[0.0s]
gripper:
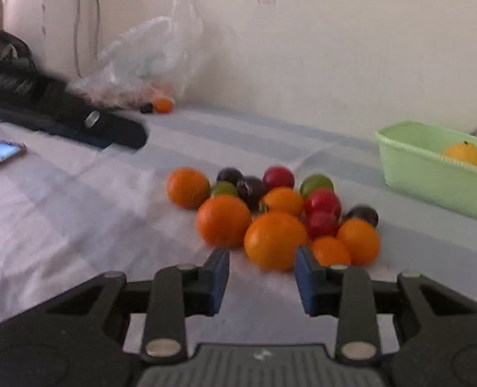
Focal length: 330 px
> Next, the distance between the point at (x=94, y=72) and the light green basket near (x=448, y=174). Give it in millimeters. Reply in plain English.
In the real scene, the point at (x=94, y=72) and the light green basket near (x=448, y=174) are separated by 618 millimeters, point to point.
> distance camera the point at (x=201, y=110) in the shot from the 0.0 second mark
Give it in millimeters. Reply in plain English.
Relative to the camera, the point at (x=201, y=110) in the shot from the 0.0 second mark sits at a depth of 604 millimeters.
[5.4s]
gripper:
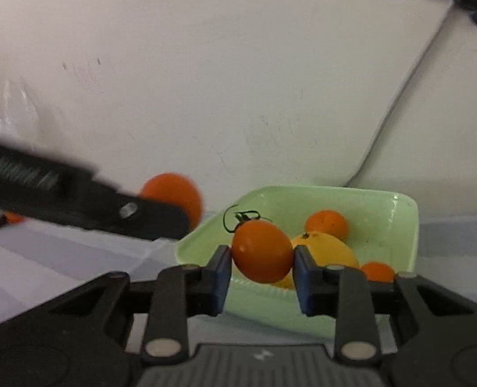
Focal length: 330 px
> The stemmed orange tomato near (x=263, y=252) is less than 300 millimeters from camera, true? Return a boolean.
true
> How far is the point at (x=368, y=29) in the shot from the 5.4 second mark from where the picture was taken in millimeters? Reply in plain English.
The distance between the camera and the point at (x=368, y=29) in the shot from the 5.4 second mark comes out to 279 millimeters.
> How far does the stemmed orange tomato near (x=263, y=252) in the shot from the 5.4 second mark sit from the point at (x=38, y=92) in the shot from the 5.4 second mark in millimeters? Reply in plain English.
As the crow flies, the point at (x=38, y=92) in the shot from the 5.4 second mark to the stemmed orange tomato near (x=263, y=252) in the shot from the 5.4 second mark is 529 millimeters.
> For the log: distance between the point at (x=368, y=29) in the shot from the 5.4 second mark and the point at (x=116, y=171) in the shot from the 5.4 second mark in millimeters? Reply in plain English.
The point at (x=116, y=171) in the shot from the 5.4 second mark lies at a distance from the point at (x=368, y=29) in the shot from the 5.4 second mark of about 388 millimeters.
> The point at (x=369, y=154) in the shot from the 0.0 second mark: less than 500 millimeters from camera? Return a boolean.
true
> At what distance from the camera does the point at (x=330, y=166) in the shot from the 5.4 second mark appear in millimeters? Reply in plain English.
Relative to the camera, the point at (x=330, y=166) in the shot from the 5.4 second mark sits at a depth of 354 millimeters.
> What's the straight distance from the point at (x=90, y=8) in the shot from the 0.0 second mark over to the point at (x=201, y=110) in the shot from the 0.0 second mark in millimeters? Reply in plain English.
Going straight from the point at (x=90, y=8) in the shot from the 0.0 second mark to the point at (x=201, y=110) in the shot from the 0.0 second mark covers 492 millimeters.
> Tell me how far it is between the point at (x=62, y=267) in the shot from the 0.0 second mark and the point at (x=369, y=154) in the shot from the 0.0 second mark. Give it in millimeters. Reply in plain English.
A string stretched from the point at (x=62, y=267) in the shot from the 0.0 second mark to the point at (x=369, y=154) in the shot from the 0.0 second mark would measure 377 millimeters.
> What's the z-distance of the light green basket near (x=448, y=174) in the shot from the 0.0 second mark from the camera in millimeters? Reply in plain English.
The distance between the lens and the light green basket near (x=448, y=174) in the shot from the 0.0 second mark is 266 millimeters.
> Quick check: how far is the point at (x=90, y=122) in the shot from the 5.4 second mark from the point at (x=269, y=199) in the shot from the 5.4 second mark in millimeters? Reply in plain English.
From the point at (x=90, y=122) in the shot from the 5.4 second mark to the point at (x=269, y=199) in the shot from the 5.4 second mark it is 301 millimeters.
